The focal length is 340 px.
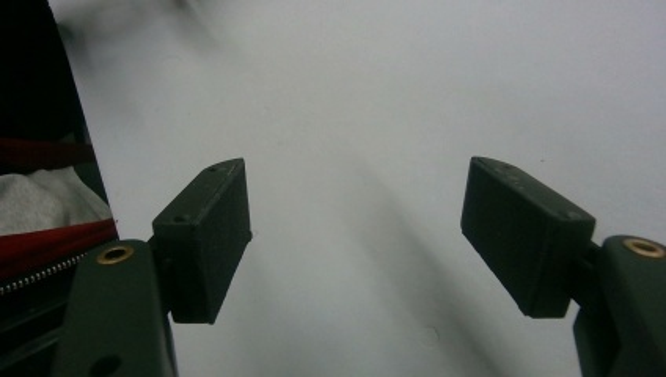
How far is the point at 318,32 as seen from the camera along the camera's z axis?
0.781ft

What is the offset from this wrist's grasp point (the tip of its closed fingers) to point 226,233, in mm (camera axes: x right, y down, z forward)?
(-35, 5, -28)

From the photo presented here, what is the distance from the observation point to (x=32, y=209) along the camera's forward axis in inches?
9.39

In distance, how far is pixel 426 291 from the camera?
13.4cm

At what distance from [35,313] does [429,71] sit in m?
0.25

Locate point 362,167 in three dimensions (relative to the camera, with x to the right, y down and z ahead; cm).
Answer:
(1.5, -1.0, 17.2)

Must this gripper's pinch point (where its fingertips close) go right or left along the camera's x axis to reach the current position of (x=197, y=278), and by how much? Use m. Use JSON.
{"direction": "left", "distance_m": 0.037}

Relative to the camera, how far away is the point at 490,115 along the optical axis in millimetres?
168

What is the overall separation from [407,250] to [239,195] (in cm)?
7.9

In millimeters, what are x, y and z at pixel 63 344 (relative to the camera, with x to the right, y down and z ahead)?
(-40, 23, 50)

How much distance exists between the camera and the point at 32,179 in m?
0.29

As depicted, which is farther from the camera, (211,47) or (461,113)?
(211,47)

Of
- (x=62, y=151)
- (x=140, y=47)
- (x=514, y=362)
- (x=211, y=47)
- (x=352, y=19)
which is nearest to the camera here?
(x=514, y=362)

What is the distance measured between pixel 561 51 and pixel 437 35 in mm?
67

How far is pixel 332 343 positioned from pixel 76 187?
11.31 inches

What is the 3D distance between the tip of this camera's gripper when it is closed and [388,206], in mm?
47

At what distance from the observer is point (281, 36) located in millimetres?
247

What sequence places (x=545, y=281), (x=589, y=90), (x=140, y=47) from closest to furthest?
1. (x=545, y=281)
2. (x=589, y=90)
3. (x=140, y=47)

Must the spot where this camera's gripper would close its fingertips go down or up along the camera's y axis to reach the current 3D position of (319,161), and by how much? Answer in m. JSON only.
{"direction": "up", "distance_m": 0.021}

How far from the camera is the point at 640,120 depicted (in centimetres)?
14.8

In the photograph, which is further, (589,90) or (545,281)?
(589,90)

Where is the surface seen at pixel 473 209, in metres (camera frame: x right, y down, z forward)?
(0.041, 0.006, 0.099)

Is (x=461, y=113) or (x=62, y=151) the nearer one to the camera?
(x=461, y=113)

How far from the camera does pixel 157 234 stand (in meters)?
0.07

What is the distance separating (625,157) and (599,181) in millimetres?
16

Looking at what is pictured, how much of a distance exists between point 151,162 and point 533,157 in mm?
213

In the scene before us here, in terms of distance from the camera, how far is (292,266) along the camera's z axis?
154 millimetres
